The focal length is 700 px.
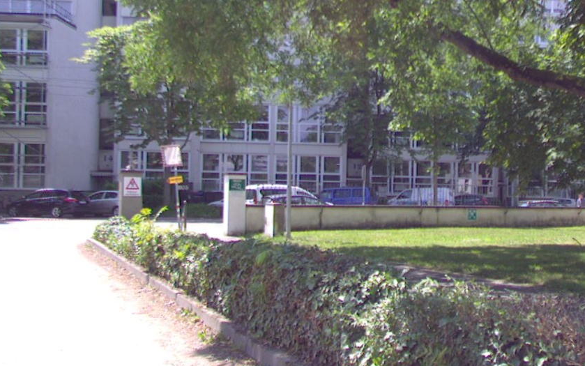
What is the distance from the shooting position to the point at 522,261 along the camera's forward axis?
11980 mm

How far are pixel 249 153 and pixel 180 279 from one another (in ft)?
146

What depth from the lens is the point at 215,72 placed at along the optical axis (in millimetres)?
9608

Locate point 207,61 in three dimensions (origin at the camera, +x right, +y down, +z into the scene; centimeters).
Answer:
(-97, -140, 848)

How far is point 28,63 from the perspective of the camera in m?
46.7

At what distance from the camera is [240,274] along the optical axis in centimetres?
699

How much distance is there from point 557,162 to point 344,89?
5.32 metres

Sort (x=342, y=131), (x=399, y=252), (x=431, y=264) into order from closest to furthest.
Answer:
(x=431, y=264)
(x=399, y=252)
(x=342, y=131)

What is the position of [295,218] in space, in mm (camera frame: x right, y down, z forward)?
(190, 1103, 22319)

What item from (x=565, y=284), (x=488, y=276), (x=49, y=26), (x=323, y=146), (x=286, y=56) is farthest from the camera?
(x=323, y=146)

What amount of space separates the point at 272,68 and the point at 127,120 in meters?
31.2

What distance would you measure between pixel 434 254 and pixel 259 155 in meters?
40.3

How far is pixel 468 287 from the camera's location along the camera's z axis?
28.6 ft

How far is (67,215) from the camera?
3829 centimetres

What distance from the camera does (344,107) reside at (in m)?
52.9

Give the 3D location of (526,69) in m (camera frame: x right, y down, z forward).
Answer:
(3.91, -1.85, 11.17)

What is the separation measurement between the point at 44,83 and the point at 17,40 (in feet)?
10.0

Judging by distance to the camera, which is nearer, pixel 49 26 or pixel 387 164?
pixel 49 26

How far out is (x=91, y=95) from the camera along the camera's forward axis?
52226 millimetres

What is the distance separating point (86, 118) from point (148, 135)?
35.8 feet

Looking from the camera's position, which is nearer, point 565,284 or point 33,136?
point 565,284

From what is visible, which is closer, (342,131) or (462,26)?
(462,26)

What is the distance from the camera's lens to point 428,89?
54.6 feet
